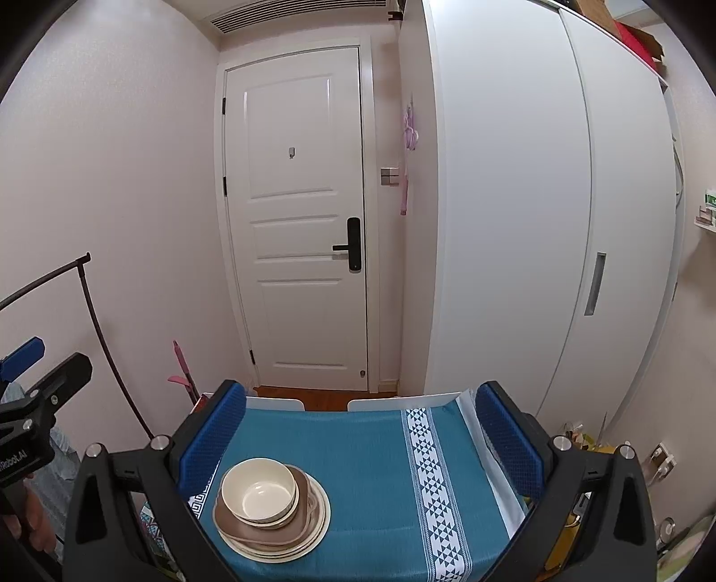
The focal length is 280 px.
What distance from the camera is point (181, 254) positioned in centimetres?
109.1

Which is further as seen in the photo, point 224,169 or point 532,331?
point 224,169

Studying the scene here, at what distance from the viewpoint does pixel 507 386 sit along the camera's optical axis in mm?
822

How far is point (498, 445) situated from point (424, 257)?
2.544 feet

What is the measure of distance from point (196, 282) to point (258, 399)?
89.5cm

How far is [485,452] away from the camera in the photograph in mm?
443

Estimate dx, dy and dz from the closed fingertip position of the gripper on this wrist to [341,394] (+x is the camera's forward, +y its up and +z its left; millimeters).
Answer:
(1633, -552, 113)

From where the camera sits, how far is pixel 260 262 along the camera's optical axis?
1.478 meters

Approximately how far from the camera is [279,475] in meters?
0.362

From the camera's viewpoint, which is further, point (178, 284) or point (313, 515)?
point (178, 284)

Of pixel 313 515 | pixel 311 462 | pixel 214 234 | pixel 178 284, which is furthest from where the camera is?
pixel 214 234

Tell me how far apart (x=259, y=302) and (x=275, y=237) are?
406 millimetres

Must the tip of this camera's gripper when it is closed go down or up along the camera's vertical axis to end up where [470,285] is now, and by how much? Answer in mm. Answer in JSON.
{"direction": "up", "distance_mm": 88}

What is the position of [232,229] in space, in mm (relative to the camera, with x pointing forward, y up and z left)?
(1407, 427, 710)

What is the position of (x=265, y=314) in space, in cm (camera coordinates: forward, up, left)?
(160.1, -5.9, 56.0)

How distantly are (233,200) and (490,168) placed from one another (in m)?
1.304

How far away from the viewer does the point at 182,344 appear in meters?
1.100

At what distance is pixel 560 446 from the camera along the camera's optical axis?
61mm

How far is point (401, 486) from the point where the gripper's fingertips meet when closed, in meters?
0.444

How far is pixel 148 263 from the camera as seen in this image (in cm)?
87.7

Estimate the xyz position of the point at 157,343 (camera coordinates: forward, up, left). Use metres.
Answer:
(0.931, -0.160, 0.841)

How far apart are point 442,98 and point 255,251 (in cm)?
124.2

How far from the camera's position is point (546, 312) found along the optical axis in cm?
70.3

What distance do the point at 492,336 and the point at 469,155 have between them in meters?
0.511

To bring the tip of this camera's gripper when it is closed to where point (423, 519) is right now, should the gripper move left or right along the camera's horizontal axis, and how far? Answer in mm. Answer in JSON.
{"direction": "right", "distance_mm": 112}

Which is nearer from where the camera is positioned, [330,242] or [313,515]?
[313,515]

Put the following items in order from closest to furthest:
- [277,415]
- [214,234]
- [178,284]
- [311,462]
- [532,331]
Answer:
[311,462]
[277,415]
[532,331]
[178,284]
[214,234]
